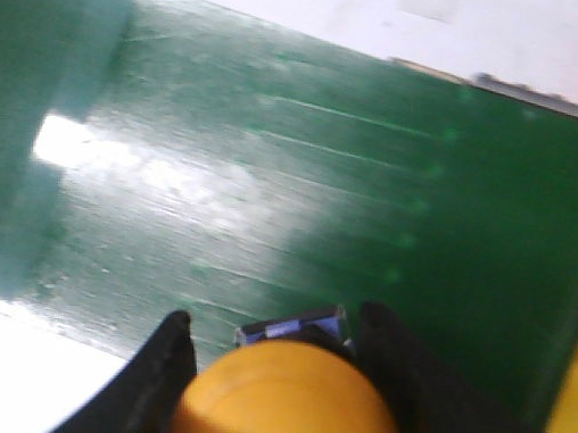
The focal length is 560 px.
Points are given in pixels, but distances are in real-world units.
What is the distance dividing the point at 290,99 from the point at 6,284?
0.447ft

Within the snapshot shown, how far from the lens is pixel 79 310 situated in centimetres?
22.3

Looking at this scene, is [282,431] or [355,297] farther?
[355,297]

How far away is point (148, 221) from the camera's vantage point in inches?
8.76

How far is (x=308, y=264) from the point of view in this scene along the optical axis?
219 millimetres

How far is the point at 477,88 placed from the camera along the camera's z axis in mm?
217

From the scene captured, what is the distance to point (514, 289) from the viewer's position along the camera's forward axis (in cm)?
21.5

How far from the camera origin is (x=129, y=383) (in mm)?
85

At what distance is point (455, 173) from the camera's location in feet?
0.710

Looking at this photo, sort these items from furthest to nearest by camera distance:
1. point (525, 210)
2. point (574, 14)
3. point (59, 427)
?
point (574, 14)
point (525, 210)
point (59, 427)

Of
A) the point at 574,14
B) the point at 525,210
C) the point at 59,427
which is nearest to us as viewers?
the point at 59,427

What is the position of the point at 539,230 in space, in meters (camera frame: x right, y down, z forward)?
(0.094, 0.005, 0.214)

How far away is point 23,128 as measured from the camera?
226mm

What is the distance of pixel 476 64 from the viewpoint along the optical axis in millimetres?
288

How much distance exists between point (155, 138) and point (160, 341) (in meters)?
0.140

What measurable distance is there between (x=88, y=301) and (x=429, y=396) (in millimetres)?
175

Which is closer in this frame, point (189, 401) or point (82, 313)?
point (189, 401)

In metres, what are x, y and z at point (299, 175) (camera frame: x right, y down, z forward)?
(0.004, -0.016, 0.220)

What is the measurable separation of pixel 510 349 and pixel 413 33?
0.536 ft

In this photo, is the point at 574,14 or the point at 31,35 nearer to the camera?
the point at 31,35

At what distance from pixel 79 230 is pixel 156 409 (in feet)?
0.523

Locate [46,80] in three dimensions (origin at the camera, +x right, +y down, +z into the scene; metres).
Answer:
(-0.099, -0.056, 0.226)

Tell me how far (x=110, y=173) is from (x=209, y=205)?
4.2 centimetres
